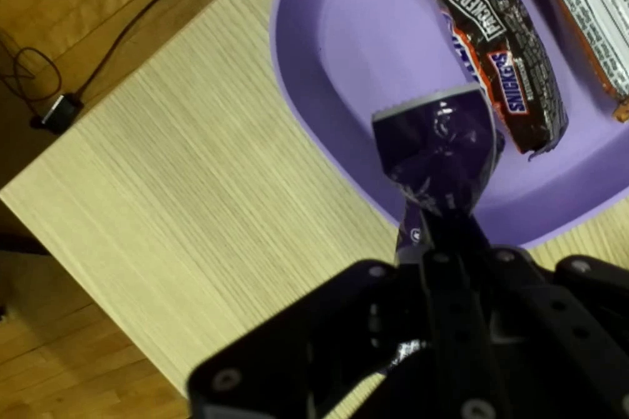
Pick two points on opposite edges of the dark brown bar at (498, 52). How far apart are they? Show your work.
Real span: about 3.4 cm
Edges: (469, 66), (537, 35)
Span in pixels = sqrt((537 - 469)^2 + (66 - 35)^2) = 75 px
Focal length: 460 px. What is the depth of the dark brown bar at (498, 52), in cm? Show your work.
Depth = focal length * real span / span in pixels = 460 * 3.4 / 75 = 20.9 cm
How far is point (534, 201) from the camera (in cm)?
24.8
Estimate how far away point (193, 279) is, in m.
0.32
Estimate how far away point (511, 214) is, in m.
0.25
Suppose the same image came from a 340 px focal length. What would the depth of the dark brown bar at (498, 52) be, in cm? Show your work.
Depth = focal length * real span / span in pixels = 340 * 3.4 / 75 = 15.4 cm
